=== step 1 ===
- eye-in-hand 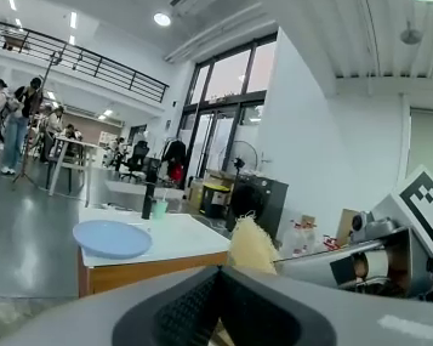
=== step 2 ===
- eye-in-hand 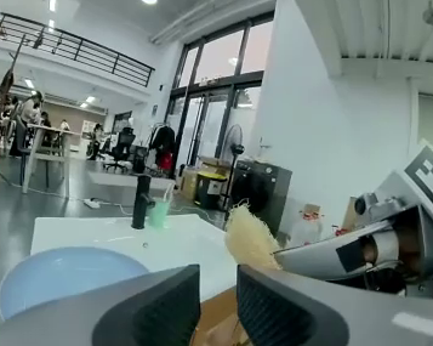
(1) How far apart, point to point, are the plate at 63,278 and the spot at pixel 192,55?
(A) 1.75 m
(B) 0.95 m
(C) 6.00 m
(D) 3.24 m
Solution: C
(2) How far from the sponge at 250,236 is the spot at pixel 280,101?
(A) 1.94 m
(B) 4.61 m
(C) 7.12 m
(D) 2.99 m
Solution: D
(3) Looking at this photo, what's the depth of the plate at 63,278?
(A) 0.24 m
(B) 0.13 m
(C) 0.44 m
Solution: A
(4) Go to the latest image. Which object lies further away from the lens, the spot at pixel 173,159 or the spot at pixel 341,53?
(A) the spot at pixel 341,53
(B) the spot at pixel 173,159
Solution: B
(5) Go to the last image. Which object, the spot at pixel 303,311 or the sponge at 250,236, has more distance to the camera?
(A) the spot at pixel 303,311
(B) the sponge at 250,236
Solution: B
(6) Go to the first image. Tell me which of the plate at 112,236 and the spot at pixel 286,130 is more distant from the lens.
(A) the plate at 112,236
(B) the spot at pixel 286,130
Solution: B
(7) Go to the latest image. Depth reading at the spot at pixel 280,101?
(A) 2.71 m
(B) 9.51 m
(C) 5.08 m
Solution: A
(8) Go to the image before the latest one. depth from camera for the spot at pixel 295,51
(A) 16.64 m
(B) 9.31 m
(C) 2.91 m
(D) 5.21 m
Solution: C
